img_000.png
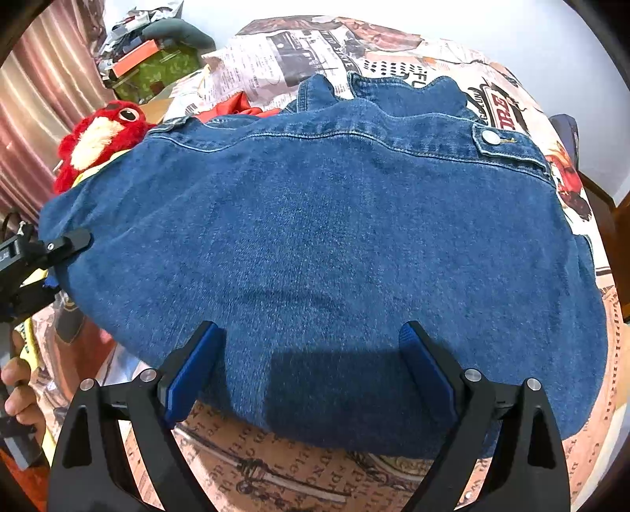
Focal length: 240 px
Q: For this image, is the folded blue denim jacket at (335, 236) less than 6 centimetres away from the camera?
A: no
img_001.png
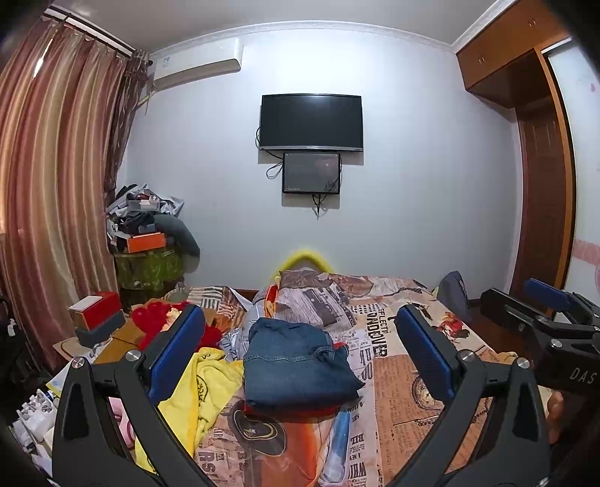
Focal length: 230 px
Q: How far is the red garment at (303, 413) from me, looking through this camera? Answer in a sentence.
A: The depth of the red garment at (303, 413) is 36.8 centimetres.
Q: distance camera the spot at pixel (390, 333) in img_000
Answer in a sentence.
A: The camera is separated from the spot at pixel (390, 333) in img_000 by 10.0 centimetres.
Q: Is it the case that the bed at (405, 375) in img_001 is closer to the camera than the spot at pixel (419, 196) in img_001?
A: yes
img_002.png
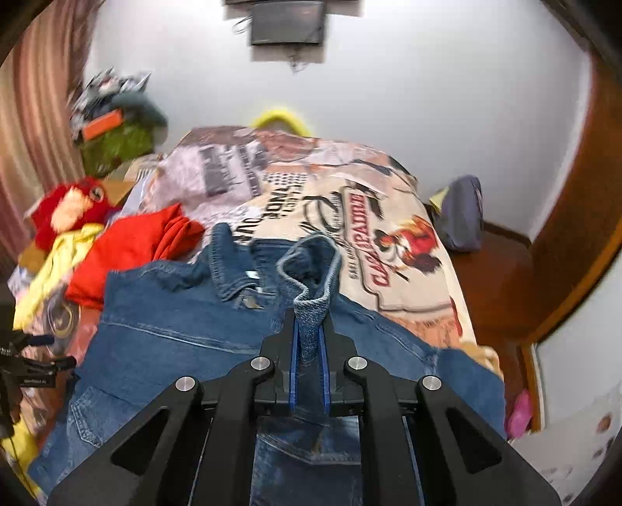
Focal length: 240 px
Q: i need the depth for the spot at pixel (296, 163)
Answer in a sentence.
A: The depth of the spot at pixel (296, 163) is 63.7 centimetres.
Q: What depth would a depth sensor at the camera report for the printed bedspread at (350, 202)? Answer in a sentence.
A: From the look of it, the printed bedspread at (350, 202) is 50.7 centimetres from the camera.
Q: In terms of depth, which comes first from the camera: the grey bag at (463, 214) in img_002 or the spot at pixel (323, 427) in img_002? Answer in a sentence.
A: When the grey bag at (463, 214) in img_002 and the spot at pixel (323, 427) in img_002 are compared by distance to the camera, the closer is the spot at pixel (323, 427) in img_002.
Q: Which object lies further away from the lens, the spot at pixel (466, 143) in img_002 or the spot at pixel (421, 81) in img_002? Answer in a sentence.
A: Comparing the spot at pixel (466, 143) in img_002 with the spot at pixel (421, 81) in img_002, the object at greater depth is the spot at pixel (466, 143) in img_002.
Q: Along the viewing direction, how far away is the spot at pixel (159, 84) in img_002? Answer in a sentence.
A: From where the picture was taken, the spot at pixel (159, 84) in img_002 is about 111.7 centimetres away.
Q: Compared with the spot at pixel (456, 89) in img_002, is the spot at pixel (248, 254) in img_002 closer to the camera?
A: yes
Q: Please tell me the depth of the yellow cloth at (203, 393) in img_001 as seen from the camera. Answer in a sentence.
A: The yellow cloth at (203, 393) in img_001 appears at a camera distance of 37.7 centimetres.
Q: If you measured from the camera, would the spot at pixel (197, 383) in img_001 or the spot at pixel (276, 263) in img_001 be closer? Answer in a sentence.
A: Weighing the spot at pixel (197, 383) in img_001 against the spot at pixel (276, 263) in img_001 for camera distance, the nearer is the spot at pixel (197, 383) in img_001.
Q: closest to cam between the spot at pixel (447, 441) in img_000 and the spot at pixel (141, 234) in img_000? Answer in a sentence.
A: Comparing how far the spot at pixel (447, 441) in img_000 and the spot at pixel (141, 234) in img_000 are from the camera, the nearer is the spot at pixel (447, 441) in img_000.
